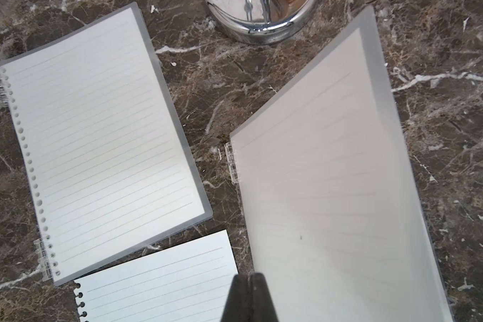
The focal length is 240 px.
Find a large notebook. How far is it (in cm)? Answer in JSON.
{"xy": [117, 192], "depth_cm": 27.0}
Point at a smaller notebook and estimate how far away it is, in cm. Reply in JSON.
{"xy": [151, 304], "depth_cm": 25.5}
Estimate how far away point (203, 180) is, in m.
0.270
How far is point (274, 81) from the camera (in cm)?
28.0
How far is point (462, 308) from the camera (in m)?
0.236
